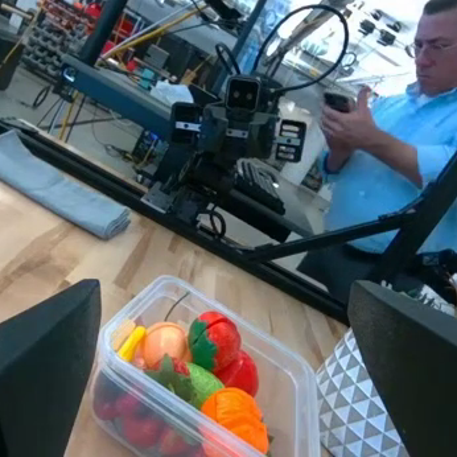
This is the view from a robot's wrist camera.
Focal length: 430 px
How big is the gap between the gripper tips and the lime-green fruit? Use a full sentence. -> Right now, the lime-green fruit is 238mm from the gripper tips.
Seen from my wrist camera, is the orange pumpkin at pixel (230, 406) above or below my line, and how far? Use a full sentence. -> The gripper's vertical error to the orange pumpkin at pixel (230, 406), expressed in its own frame, is 170mm down.
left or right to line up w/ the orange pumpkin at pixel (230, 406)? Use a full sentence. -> From the hand's current position, the orange pumpkin at pixel (230, 406) is to the right.
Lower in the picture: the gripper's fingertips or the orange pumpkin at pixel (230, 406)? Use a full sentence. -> In the picture, the orange pumpkin at pixel (230, 406) appears lower than the gripper's fingertips.
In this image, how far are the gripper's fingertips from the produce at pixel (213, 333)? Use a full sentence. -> The gap from the gripper tips to the produce at pixel (213, 333) is around 252mm.
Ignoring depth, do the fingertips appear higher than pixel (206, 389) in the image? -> Yes.
